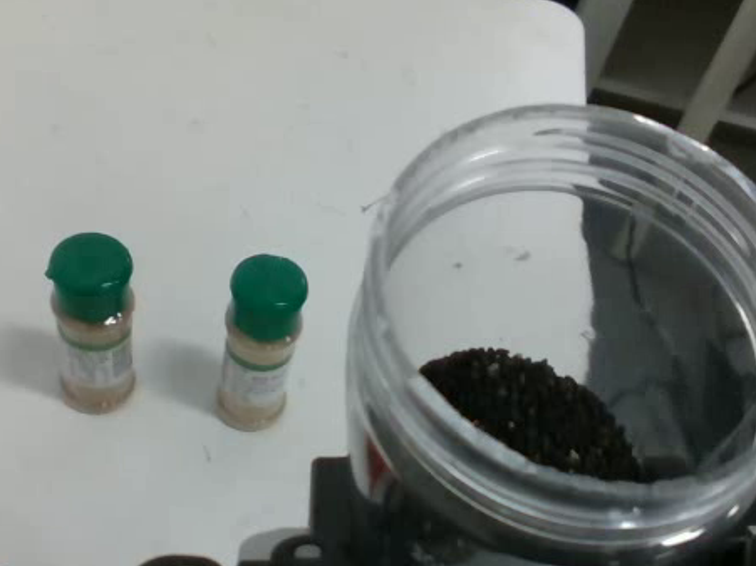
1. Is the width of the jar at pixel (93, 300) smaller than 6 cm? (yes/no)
Yes.
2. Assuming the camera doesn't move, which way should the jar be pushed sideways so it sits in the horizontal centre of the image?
right
